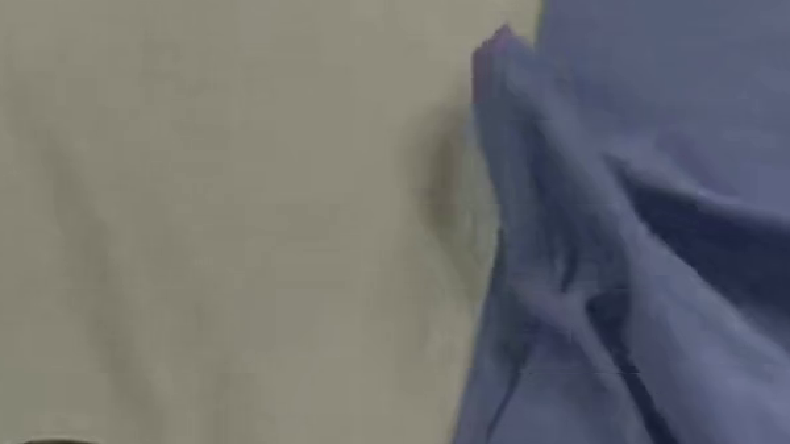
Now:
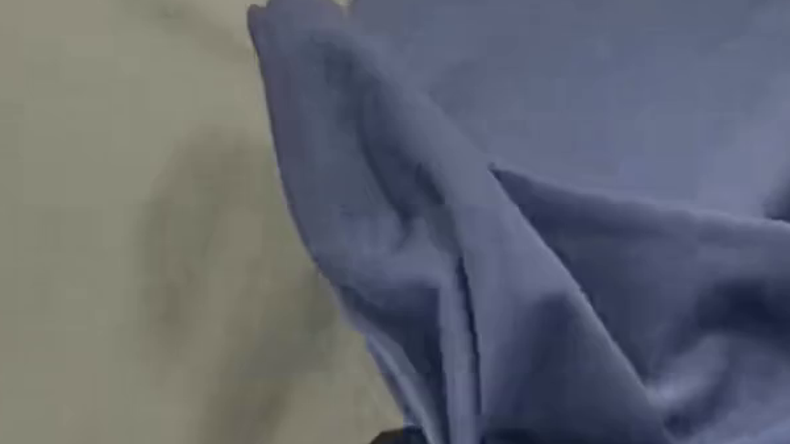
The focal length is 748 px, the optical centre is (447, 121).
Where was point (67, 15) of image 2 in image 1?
[20, 264]
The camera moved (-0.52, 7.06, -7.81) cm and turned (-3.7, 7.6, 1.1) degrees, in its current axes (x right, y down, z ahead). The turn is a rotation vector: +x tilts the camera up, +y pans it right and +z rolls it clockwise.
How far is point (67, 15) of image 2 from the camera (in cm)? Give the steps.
Match in image 1: (20, 264)
Lens distortion: too large to triangulate
Depth ≈ 25.1 cm
